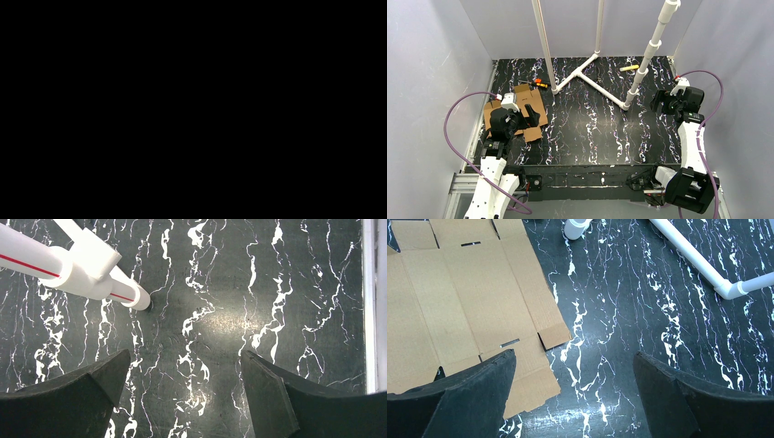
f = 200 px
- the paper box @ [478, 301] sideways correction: 150 mm to the left
